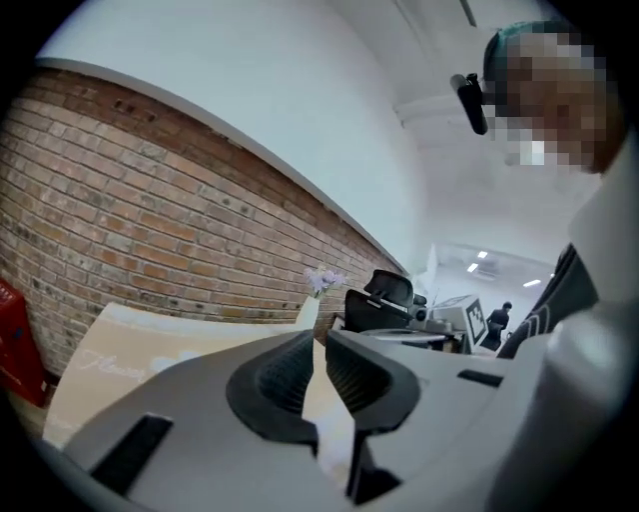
- is the spot at (262, 164) nearer to camera compared to the spot at (222, 179)
(Y/N)
= N
- is the spot at (398, 193) nearer to camera compared to the spot at (217, 298)
(Y/N)
= N
- is the spot at (384, 145) nearer to camera compared to the spot at (260, 292)
(Y/N)
= N
- Estimate how far from the lens the spot at (262, 248) is. In mm, please. Just the number.
= 707
- what is distance between the spot at (384, 145) and the spot at (262, 248)
In mm, please. Just the number.
= 1244
- Tell me the distance between the spot at (222, 179) and the spot at (262, 164). In mm, please. Just the number.
= 196
